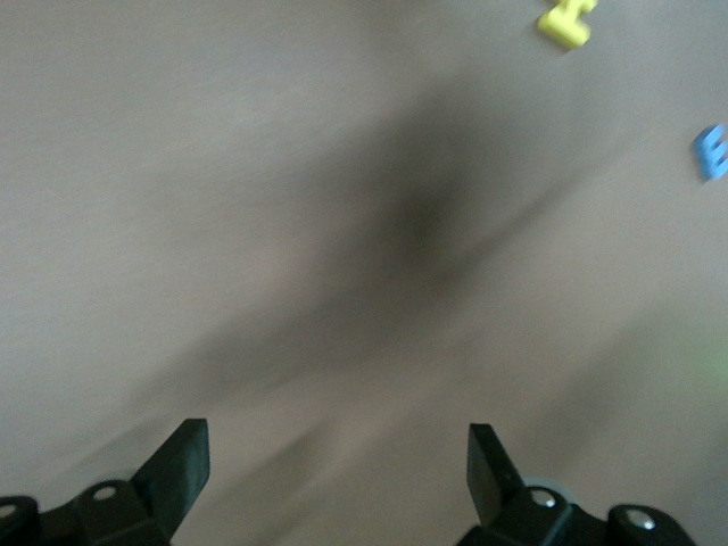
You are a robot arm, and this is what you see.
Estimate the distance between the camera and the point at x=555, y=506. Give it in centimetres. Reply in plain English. 10.1 cm from the camera.
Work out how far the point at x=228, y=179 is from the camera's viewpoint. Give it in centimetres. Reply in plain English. Roughly 18.2 cm from the viewpoint.
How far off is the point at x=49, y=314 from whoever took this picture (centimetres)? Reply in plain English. Close to 15.8 cm.
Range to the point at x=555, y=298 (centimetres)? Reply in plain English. The point at x=555, y=298 sits about 27.3 cm away.
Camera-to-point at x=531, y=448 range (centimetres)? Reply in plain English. Looks like 27.4 cm.
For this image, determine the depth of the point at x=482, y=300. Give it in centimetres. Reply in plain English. 24.8 cm.
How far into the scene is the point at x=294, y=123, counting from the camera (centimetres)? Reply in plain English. About 19.2 cm.
